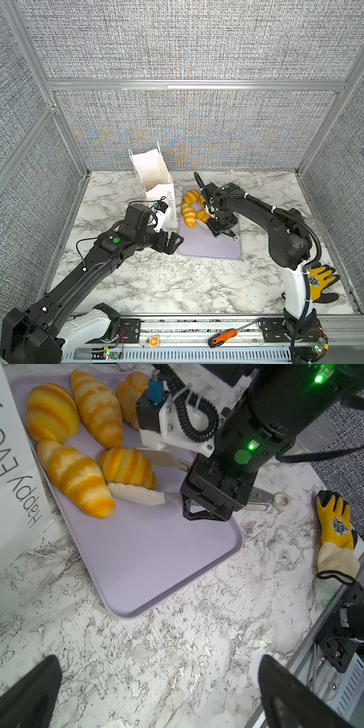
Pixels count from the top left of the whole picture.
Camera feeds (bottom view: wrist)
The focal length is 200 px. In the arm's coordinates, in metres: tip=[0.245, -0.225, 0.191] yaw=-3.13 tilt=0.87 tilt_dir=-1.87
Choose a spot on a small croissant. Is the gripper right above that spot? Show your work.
Small croissant: at (127, 468)
Spot straight below the gripper: (105, 644)
Error right in the picture ≈ 0.008 m
Error up in the picture ≈ 0.219 m
Picture right, in the arm's axes = (cos(yaw), sin(yaw)) = (cos(-3.13), sin(-3.13)) = (-1.000, -0.012)
Picture up, in the arm's axes = (-sin(yaw), cos(yaw)) = (0.012, -1.000)
Move = error right × picture right + error up × picture up = 0.008 × (-1.000, -0.012) + 0.219 × (0.012, -1.000) = (-0.005, -0.219) m
New position = tip + move = (0.245, -0.225) + (-0.005, -0.219) = (0.240, -0.444) m
Distance to move = √((-0.005)² + (-0.219)²) = 0.219 m
Lined up (within 0.02 m)? 0.219 ≥ 0.02, so no
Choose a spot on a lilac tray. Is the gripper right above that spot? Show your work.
Lilac tray: at (157, 559)
Spot straight below the gripper: (105, 644)
Error right in the picture ≈ 0.069 m
Error up in the picture ≈ 0.110 m
Picture right, in the arm's axes = (cos(yaw), sin(yaw)) = (cos(-3.13), sin(-3.13)) = (-1.000, -0.012)
Picture up, in the arm's axes = (-sin(yaw), cos(yaw)) = (0.012, -1.000)
Move = error right × picture right + error up × picture up = 0.069 × (-1.000, -0.012) + 0.110 × (0.012, -1.000) = (-0.068, -0.111) m
New position = tip + move = (0.245, -0.225) + (-0.068, -0.111) = (0.177, -0.336) m
Distance to move = √((-0.068)² + (-0.111)²) = 0.130 m
Lined up (within 0.02 m)? 0.130 ≥ 0.02, so no
